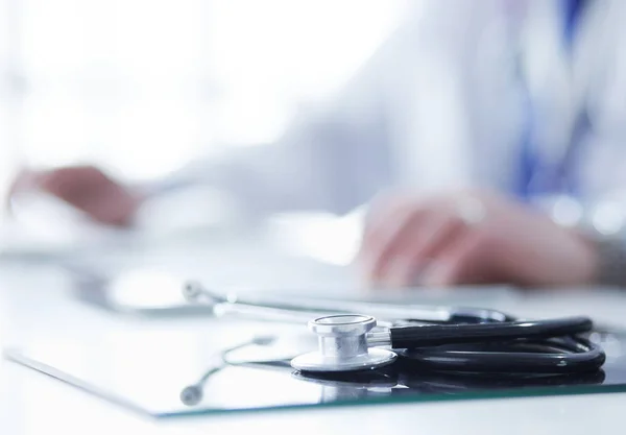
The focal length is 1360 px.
- point x=376, y=368 to the stethoscope at x=419, y=336 straight line (cm): 2.4
- depth of the stethoscope chest piece (cm): 58.7
- 3D distance between the stethoscope chest piece at x=343, y=345 and point x=365, y=362 (cm): 1.3
- point x=475, y=360 → point x=381, y=348 length (cm): 4.6
- depth at the stethoscope (cm): 59.1
- point x=381, y=348 depth value (cm): 60.2
- point x=475, y=360 range from camera (cm): 57.6
